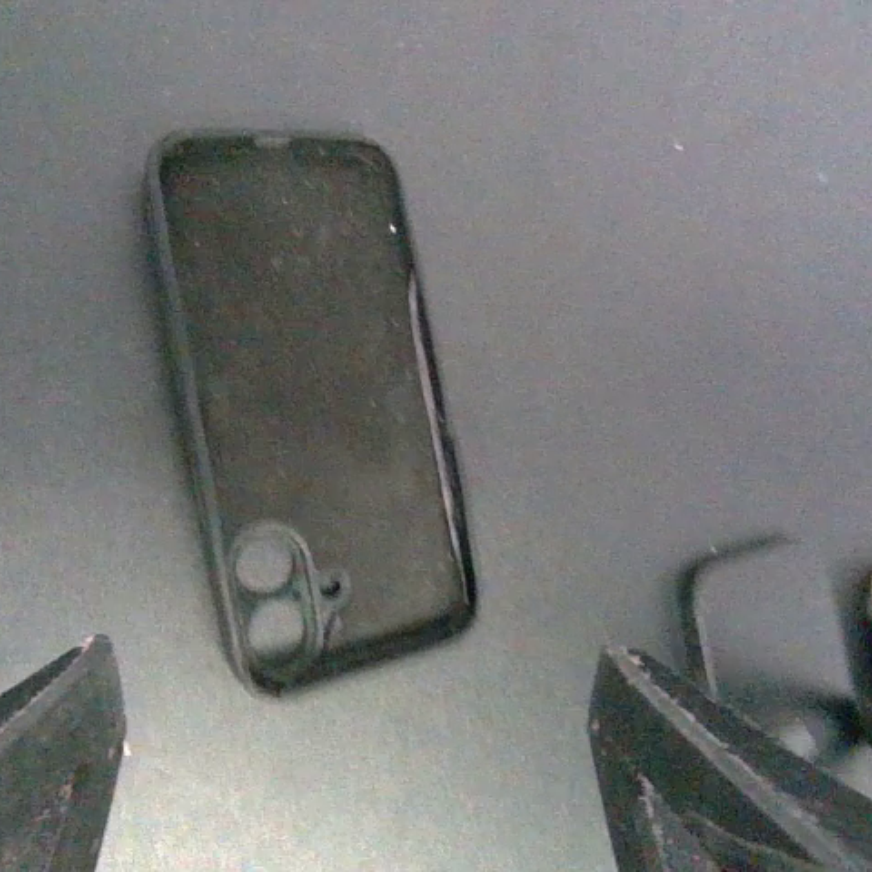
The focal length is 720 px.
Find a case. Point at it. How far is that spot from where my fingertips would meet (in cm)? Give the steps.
Where the fingertips would meet: pixel (356, 688), depth ~ 9.6 cm
Case: pixel (306, 400), depth ~ 20.0 cm
Ahead = object depth - fingertip depth = 20.0 - 9.6 = 10.4 cm
Right of the fingertips ~ -1.3 cm
Down from the fingertips ~ -4.5 cm
Straight-line distance = sqrt(ahead**2 + right**2 + down**2) = sqrt(10.4**2 + (-1.3)**2 + (-4.5)**2) = 11.4 cm
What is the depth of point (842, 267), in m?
0.306
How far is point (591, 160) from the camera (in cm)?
25.5
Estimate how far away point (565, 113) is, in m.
0.253
